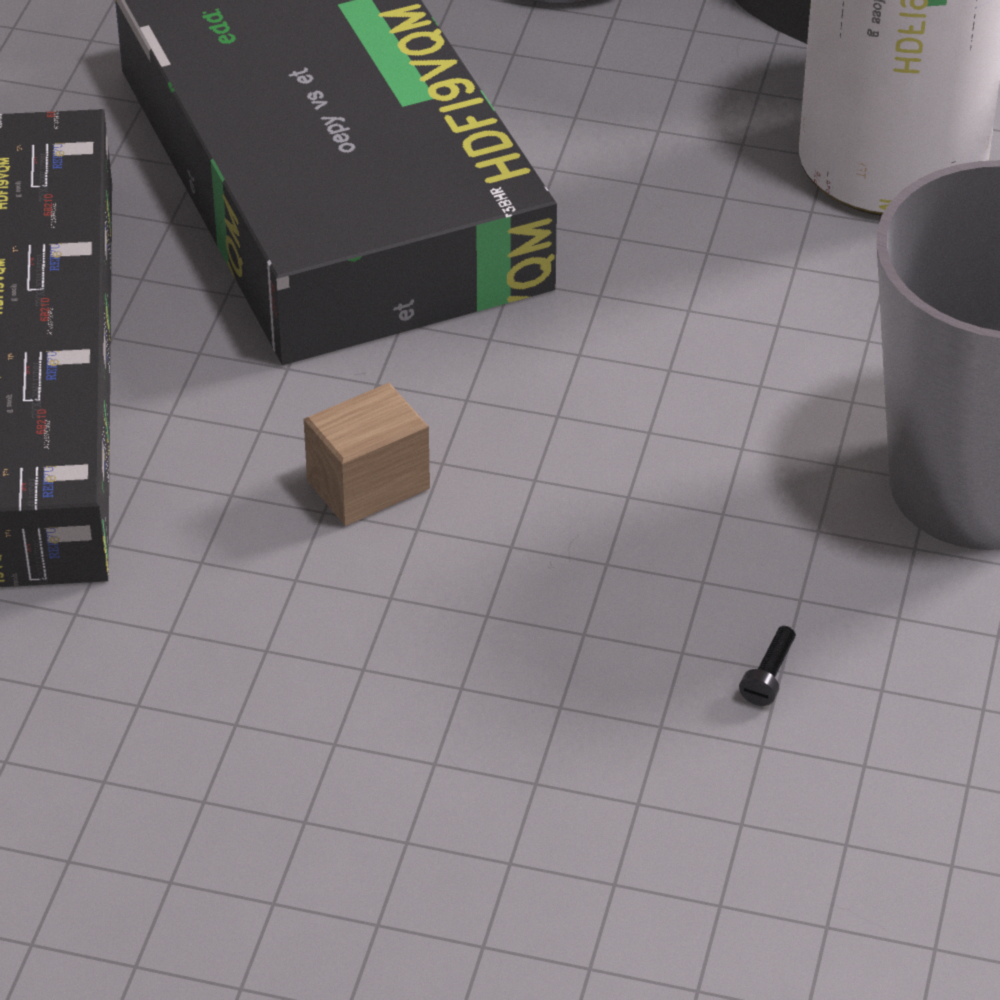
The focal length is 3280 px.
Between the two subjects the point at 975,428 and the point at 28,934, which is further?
the point at 975,428

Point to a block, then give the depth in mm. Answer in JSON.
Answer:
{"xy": [367, 453], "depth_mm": 1006}

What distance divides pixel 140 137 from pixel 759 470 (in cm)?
26.9

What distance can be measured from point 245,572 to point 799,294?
221mm

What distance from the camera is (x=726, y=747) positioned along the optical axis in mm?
959

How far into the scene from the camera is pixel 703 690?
97.4cm

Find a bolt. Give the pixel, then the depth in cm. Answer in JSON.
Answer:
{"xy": [763, 677], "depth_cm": 96.3}

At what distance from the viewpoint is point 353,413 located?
3.334ft

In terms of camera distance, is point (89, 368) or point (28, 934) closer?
point (28, 934)

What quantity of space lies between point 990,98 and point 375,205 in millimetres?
213

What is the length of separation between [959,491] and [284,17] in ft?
1.014

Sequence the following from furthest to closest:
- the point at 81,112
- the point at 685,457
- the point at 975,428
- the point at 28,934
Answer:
the point at 81,112, the point at 685,457, the point at 975,428, the point at 28,934

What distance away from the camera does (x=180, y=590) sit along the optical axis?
100.3 centimetres

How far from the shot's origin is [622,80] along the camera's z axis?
3.880 feet

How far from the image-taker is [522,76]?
118.4 cm

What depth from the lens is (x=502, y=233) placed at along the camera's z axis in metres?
1.073

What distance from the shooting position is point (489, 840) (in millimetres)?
934

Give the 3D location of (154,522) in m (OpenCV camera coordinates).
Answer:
(-0.108, 0.007, 1.024)

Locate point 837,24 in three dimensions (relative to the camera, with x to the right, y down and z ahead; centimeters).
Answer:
(11.1, -15.7, 108.2)
